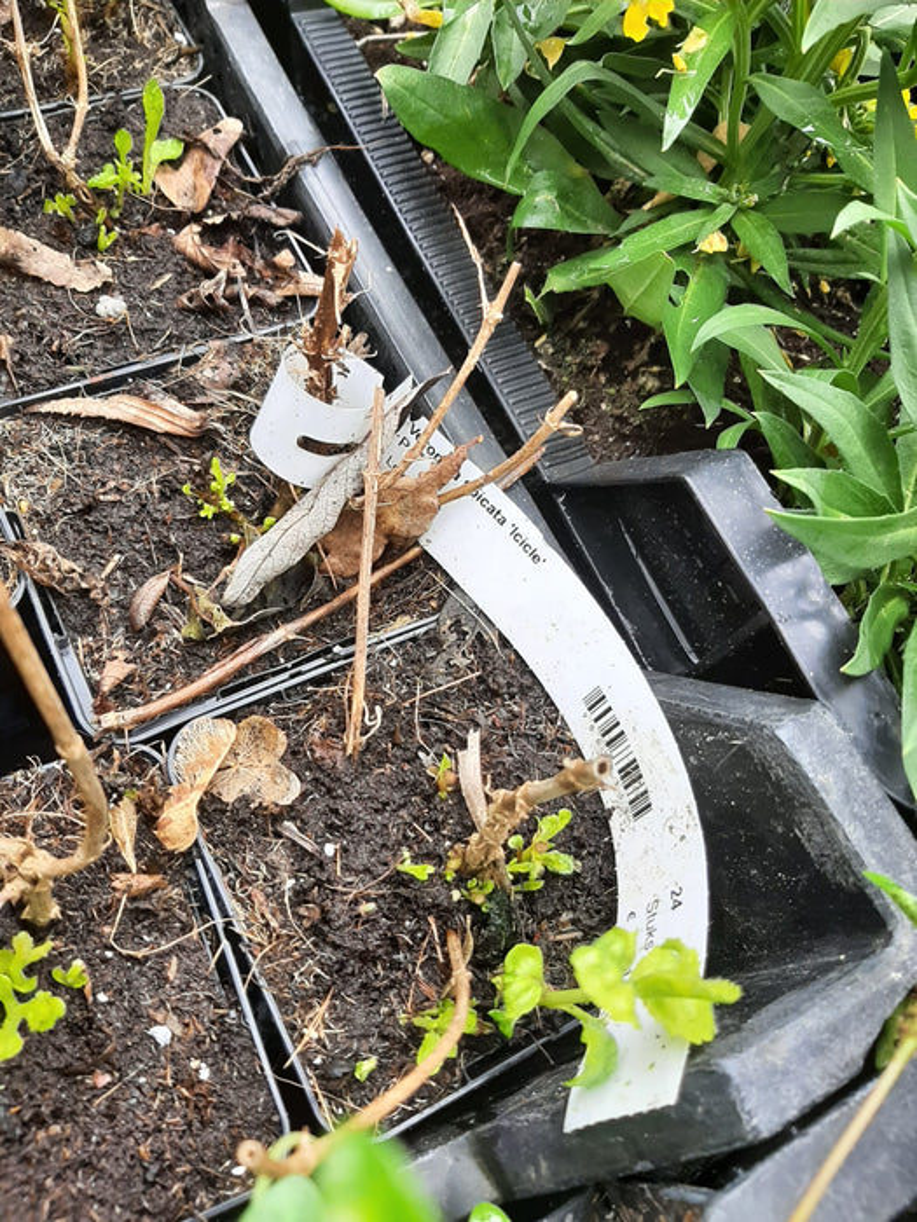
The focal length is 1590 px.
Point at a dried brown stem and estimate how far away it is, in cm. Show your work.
Location: (365, 578)
Edge pixels: (351, 753), (379, 386)
Apparent span = √((379 − 351)² + (753 − 386)²) = 368 px
True span ≈ 10.4 cm
Distance = focal length × true span / apparent span = 1590 × 10.4 / 368 = 44.9 cm
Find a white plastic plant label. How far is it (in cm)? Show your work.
Location: (608, 730)
Edge pixels: (414, 421), (676, 1097)
Apparent span = √((676 − 414)² + (1097 − 421)²) = 725 px
True span ≈ 20.2 cm
Distance = focal length × true span / apparent span = 1590 × 20.2 / 725 = 44.3 cm
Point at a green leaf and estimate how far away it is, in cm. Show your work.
Location: (626, 252)
Edge pixels: (545, 288), (711, 213)
Apparent span = √((711 − 545)² + (288 − 213)²) = 182 px
True span ≈ 6.0 cm
Distance = focal length × true span / apparent span = 1590 × 6.0 / 182 = 52.4 cm
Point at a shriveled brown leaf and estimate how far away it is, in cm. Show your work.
Location: (131, 412)
Edge pixels: (27, 407), (206, 421)
Apparent span = √((206 − 27)² + (421 − 407)²) = 180 px
True span ≈ 5.6 cm
Distance = focal length × true span / apparent span = 1590 × 5.6 / 180 = 49.5 cm
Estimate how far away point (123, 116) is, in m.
0.550
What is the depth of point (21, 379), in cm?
49.6
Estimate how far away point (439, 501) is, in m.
0.469
